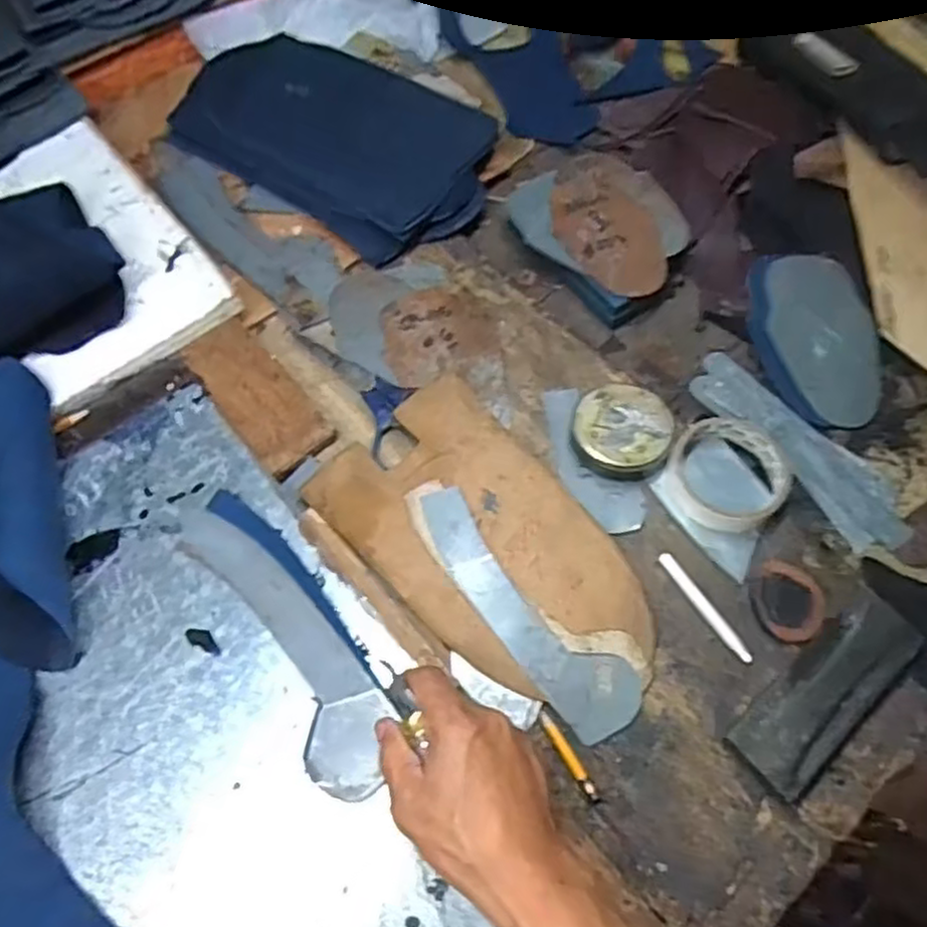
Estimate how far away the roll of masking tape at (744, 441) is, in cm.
56.4
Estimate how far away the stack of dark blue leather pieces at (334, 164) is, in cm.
70.4
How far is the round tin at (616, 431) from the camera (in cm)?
58.0
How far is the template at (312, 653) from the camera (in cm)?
49.4
